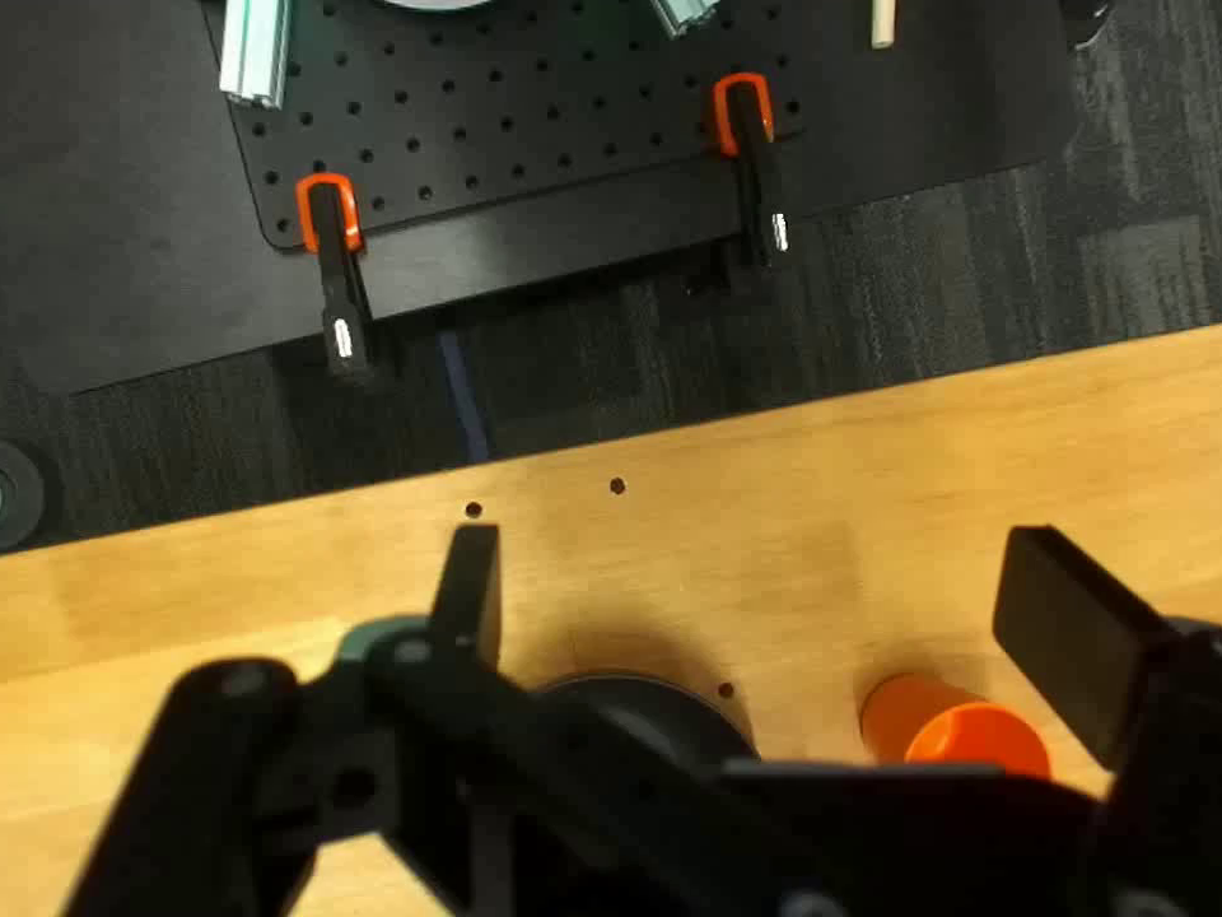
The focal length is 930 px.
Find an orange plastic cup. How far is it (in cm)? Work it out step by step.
Position in the image: (926, 721)
Endpoints: (861, 715), (1033, 730)
Size in pixels = √((1033 − 861)² + (730 − 715)²) = 173 px
True size ≈ 9.3 cm
Distance from the camera = focal length × true size ÷ size in pixels = 930 × 9.3 ÷ 173 = 50.0 cm
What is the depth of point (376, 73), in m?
0.502
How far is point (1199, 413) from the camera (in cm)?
52.8
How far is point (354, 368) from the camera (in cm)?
48.5
